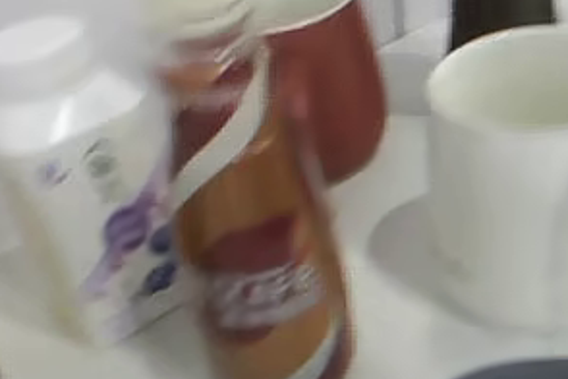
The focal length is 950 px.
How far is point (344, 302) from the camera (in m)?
0.34
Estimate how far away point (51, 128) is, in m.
0.34
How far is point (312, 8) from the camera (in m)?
0.47
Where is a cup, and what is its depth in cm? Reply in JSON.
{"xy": [547, 223], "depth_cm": 33.2}
